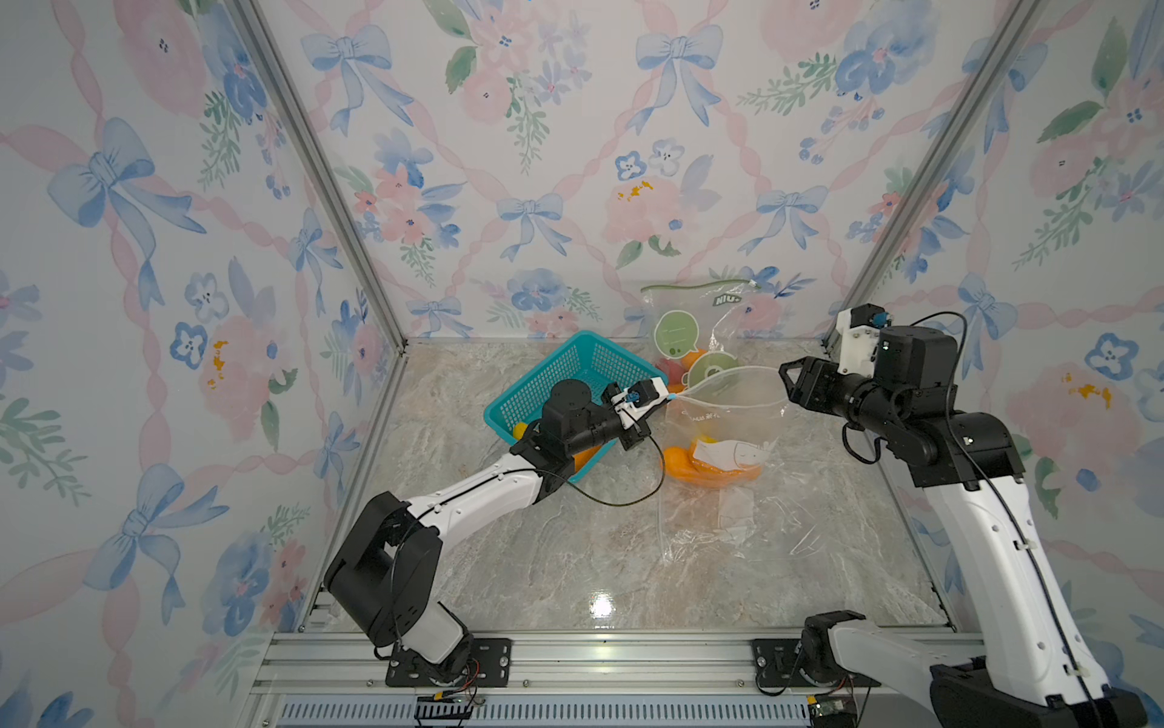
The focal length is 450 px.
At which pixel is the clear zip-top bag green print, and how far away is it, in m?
(684, 320), 0.975 m
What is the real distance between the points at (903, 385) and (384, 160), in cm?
95.6
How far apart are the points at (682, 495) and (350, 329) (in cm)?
83.4
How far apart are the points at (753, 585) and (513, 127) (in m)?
0.970
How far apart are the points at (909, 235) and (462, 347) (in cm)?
108.4
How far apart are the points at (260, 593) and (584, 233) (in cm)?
91.9
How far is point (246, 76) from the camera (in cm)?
72.3
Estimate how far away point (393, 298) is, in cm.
116.1
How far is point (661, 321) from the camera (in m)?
0.965
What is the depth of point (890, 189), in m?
0.943
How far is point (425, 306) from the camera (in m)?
1.190
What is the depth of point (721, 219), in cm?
99.8
